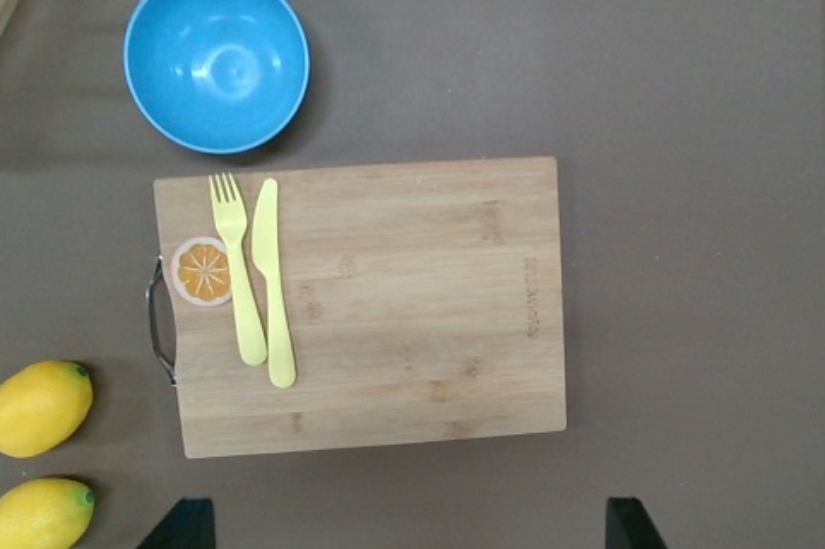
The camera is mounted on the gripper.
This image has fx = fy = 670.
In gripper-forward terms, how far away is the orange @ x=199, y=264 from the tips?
roughly 0.377m
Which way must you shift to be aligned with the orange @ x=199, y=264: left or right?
left
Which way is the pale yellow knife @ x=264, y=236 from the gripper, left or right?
left
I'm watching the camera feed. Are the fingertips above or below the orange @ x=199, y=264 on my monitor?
below
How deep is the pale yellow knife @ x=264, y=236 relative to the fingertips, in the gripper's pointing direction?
roughly 0.381m
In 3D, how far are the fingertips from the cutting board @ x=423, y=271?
roughly 0.394m
